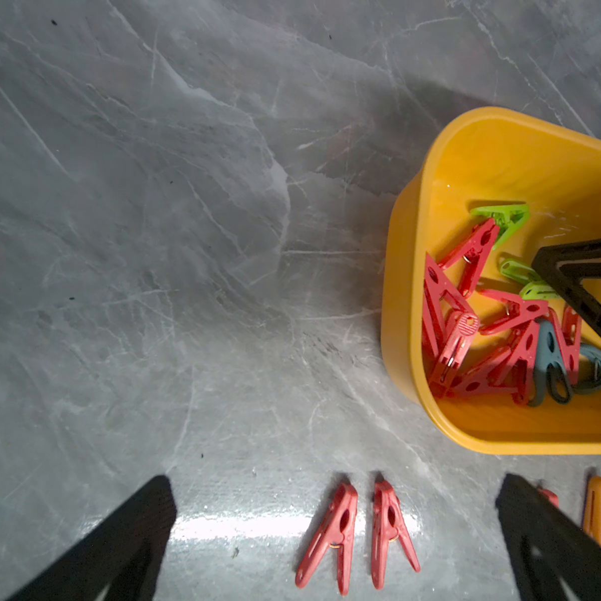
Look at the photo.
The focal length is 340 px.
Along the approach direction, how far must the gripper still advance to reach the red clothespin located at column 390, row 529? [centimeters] 6.0 centimeters
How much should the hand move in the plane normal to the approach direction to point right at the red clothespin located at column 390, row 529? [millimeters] 28 millimeters to the right, 118 millimeters down
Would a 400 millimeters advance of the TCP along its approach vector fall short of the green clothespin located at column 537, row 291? No
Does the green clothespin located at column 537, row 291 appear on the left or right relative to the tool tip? Right
